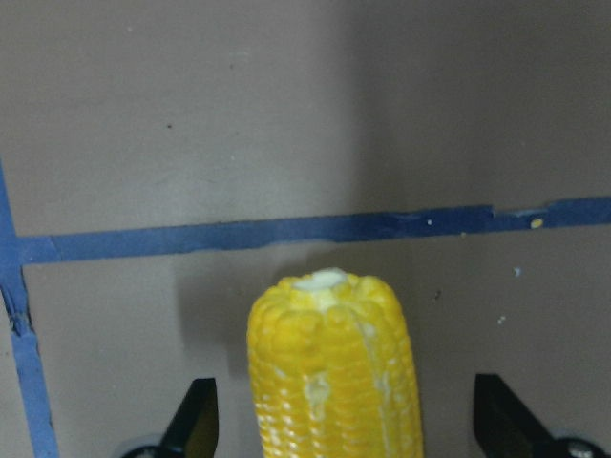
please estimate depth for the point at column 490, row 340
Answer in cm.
16.5 cm
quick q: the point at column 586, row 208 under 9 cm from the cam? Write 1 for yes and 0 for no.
0
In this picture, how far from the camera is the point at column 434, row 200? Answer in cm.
15.5 cm
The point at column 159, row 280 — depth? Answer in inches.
6.3 in
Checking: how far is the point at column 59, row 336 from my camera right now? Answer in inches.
6.5 in
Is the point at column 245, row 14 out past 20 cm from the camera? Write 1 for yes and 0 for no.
0
